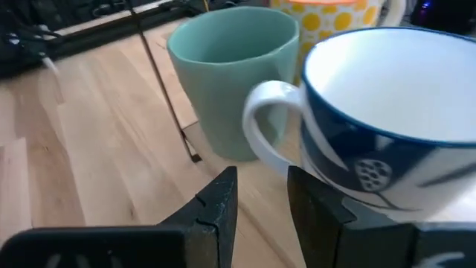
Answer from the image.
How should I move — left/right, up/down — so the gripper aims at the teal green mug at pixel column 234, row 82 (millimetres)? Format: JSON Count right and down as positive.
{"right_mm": -15, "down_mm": -35}

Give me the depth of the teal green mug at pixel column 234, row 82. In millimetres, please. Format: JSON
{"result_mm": 141}

